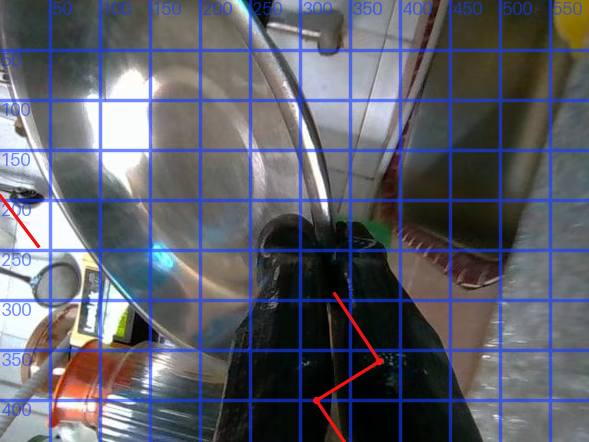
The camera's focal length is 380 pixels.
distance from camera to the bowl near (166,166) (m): 0.19
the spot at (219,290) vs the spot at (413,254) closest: spot at (219,290)
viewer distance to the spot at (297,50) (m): 0.53
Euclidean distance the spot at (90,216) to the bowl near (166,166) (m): 0.05
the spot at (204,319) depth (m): 0.19
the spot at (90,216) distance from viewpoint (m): 0.20
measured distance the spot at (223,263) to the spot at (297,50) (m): 0.44
